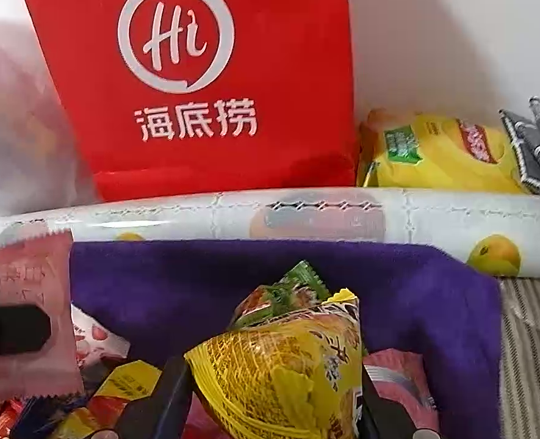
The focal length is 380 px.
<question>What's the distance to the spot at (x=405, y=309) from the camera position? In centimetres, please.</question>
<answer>19.6</answer>
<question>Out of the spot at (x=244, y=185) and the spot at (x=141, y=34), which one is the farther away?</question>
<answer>spot at (x=244, y=185)</answer>
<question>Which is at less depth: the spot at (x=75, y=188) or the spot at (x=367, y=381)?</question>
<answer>spot at (x=367, y=381)</answer>
